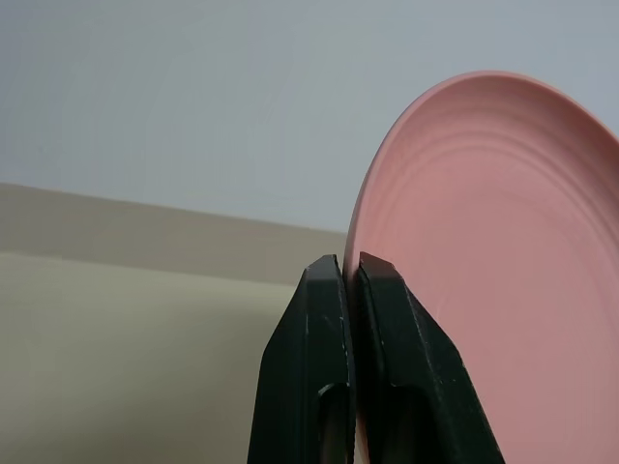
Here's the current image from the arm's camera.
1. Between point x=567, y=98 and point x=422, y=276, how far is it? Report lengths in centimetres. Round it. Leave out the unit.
11
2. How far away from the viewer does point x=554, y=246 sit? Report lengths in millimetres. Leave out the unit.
168
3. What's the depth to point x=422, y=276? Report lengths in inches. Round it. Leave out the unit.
5
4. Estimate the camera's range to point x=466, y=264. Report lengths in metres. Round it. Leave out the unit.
0.14
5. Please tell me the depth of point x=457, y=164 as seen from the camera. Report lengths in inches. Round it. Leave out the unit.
6
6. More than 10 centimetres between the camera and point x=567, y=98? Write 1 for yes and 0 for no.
1
